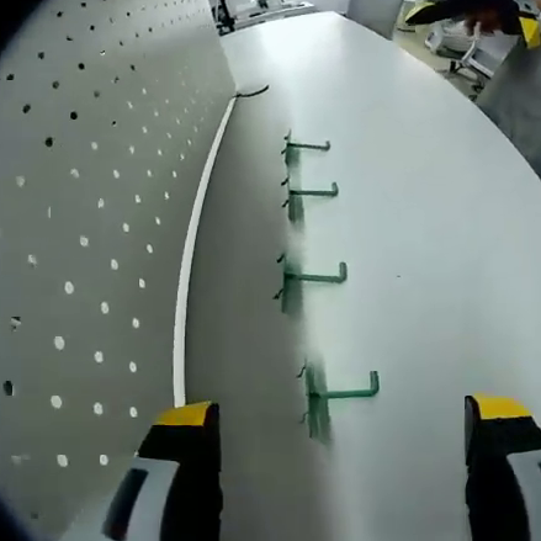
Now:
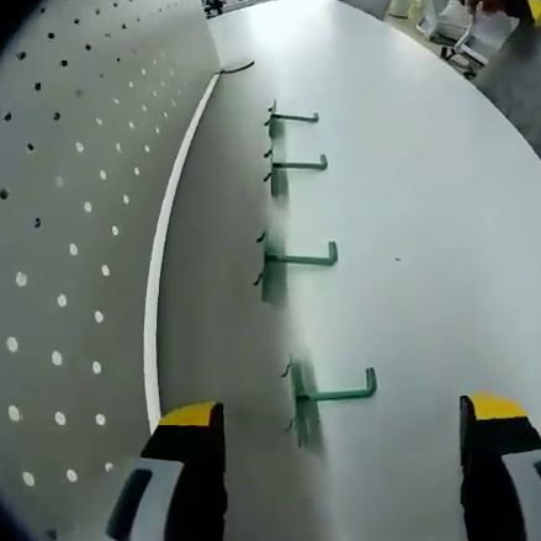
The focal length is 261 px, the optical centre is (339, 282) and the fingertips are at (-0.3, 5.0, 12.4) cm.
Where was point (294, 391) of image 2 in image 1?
[307, 390]
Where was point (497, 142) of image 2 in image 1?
[497, 162]
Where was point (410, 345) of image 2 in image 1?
[411, 352]
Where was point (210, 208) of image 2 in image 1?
[233, 231]
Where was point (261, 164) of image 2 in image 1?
[279, 191]
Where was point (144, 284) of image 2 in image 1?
[174, 297]
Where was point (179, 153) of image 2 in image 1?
[202, 178]
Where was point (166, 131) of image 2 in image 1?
[190, 157]
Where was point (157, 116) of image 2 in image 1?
[181, 143]
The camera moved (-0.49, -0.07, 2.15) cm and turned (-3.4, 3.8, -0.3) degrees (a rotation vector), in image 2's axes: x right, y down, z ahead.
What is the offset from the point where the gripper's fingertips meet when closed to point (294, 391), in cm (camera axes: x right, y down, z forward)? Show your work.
In image 1: (307, 390)
Lens distortion: small
With the camera's turn undone = (307, 390) rotated by (3.4, -3.8, 0.3) degrees = (290, 373)
Parallax in y = 373 - 391 = -18 px
Pixels from centre = 373 - 282 = 91 px
Depth = (focal length · move down - pixels from centre · move ahead) / parallax = (261 · (-0.07) - 91 · 2.15) / (-18) = (-18.27 - 195.65) / (-18) = -213.92 / (-18) = 11.9 cm
Right of the camera ≈ -2.2 cm
Down from the camera ≈ 5.4 cm
From the fingertips = (right, down, depth) - fingertips = (-2.2, 5.4, 11.9) - (-0.3, 5.0, 12.4) = (-1.9, 0.4, -0.5) cm
Between the fingers? yes
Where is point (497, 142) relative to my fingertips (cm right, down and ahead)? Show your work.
In image 1: (497, 162)
Lens distortion: too large to triangulate
Depth ≈ 19.5 cm
Right of the camera ≈ 15.5 cm
Down from the camera ≈ -13.8 cm
From the fingertips = (right, down, depth) - fingertips = (15.5, -13.8, 19.5) - (-0.3, 5.0, 12.4) = (15.8, -18.8, 7.1) cm
Between the fingers? no
